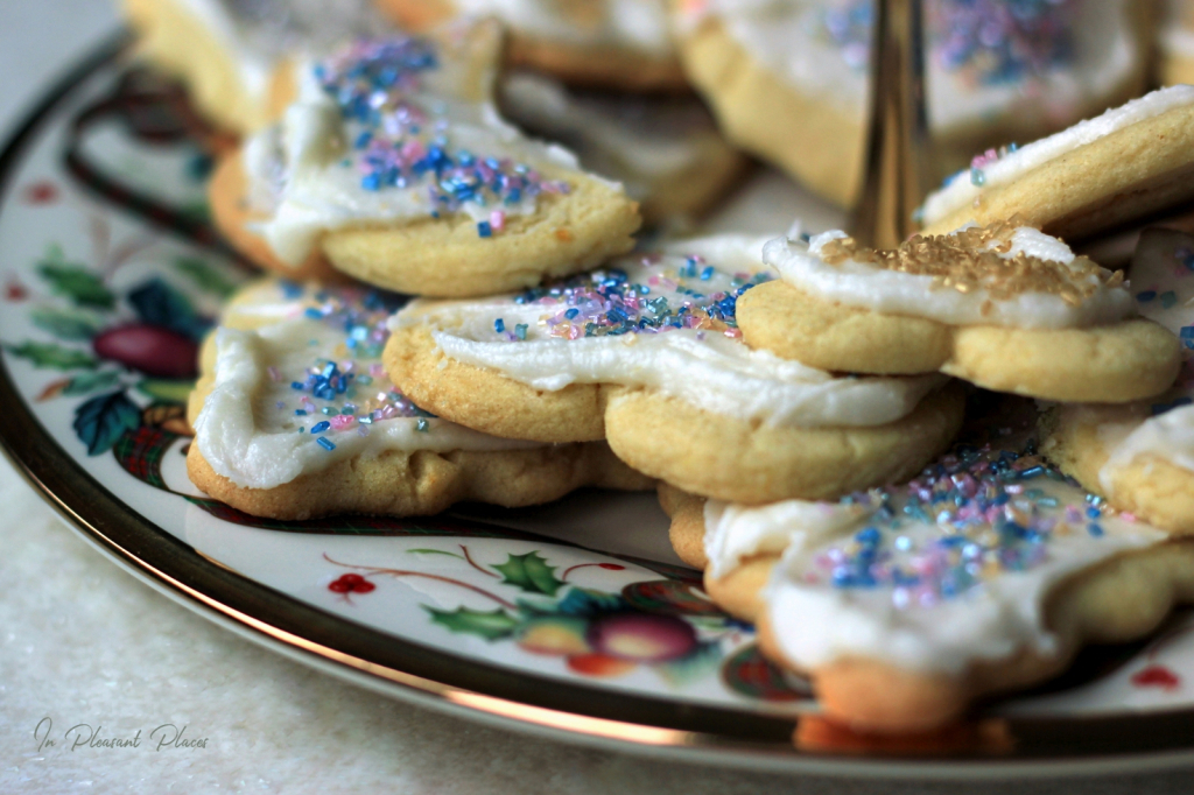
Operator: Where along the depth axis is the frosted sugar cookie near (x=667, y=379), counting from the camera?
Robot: approx. 8.8 inches
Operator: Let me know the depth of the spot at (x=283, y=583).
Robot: approx. 8.7 inches
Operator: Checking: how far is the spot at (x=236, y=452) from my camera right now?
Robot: approx. 9.2 inches
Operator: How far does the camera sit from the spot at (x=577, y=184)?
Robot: approx. 10.6 inches
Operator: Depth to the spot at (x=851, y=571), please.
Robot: approx. 8.0 inches
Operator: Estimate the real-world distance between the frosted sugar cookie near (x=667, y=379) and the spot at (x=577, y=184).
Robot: approx. 2.2 inches
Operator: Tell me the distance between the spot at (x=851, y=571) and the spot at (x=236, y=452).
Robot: approx. 3.4 inches
